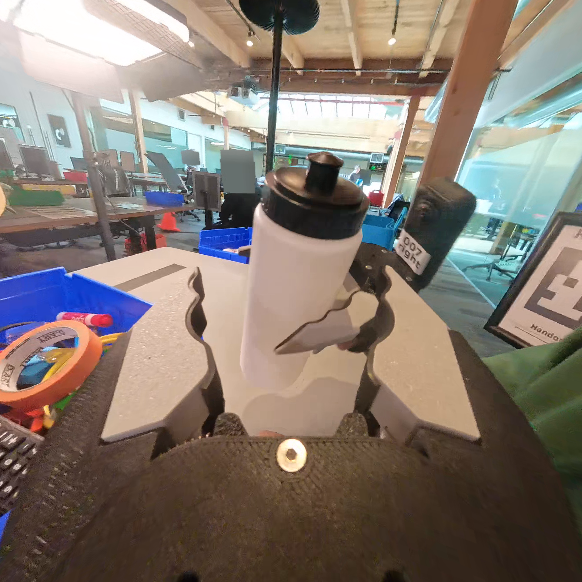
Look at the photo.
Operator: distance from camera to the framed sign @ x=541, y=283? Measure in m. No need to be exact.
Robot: about 0.56m
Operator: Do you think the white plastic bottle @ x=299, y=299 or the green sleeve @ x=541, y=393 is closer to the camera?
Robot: the white plastic bottle
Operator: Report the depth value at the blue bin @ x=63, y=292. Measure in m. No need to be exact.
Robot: about 0.38m
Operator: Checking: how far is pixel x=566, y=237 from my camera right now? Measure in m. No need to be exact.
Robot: about 0.53m
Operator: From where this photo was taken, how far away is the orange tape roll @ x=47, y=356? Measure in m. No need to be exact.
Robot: about 0.30m
